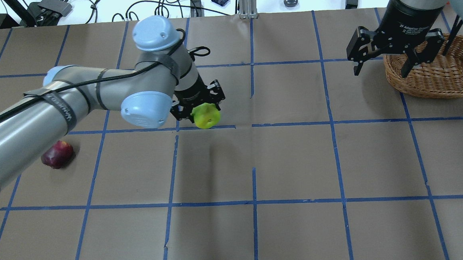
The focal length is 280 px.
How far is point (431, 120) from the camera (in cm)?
86.0
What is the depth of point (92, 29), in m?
1.095
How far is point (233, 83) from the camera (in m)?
0.952
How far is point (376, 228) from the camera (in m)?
0.740
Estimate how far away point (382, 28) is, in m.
0.456
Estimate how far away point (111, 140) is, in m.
0.892
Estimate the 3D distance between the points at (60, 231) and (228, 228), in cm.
47.0
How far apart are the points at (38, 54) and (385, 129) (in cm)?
126.4
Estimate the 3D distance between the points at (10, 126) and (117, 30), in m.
0.853
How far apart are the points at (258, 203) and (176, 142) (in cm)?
31.7
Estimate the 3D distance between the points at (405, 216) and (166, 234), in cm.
64.6
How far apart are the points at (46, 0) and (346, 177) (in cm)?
148.1
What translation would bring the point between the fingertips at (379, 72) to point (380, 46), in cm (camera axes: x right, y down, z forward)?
-3.3, -2.9, -7.3
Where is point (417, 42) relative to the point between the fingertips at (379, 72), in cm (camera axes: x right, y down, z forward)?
2.4, -3.2, -8.7
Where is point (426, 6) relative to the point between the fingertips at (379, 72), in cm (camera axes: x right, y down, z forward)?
-1.5, -5.6, -17.2
